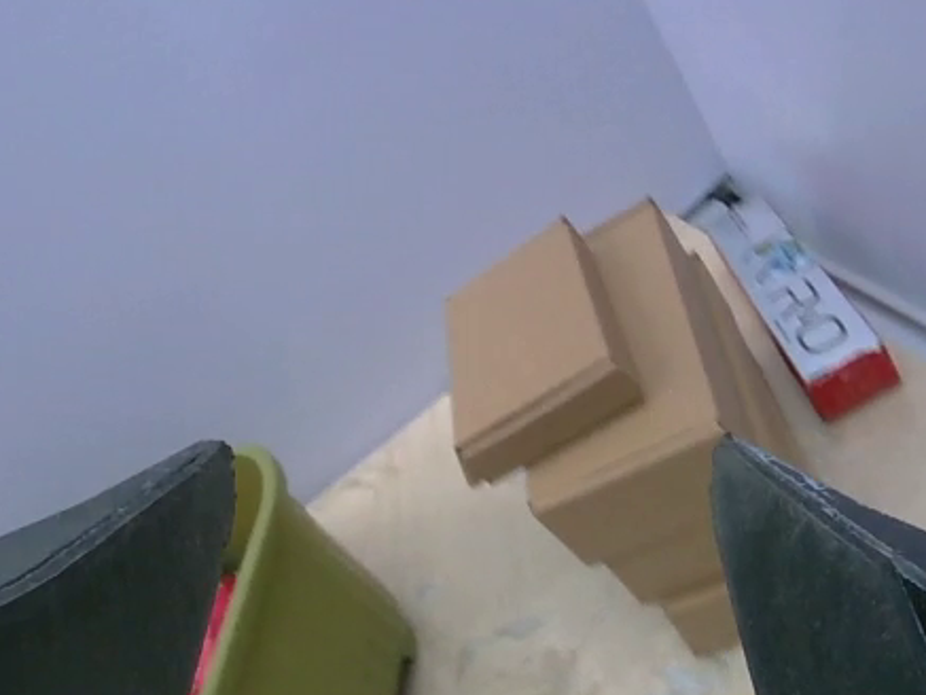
gripper advance to level with the box located at column 539, row 361 - 0.16 metres.
left/right shift for the box located at column 539, row 361 - 0.03 metres to the right.
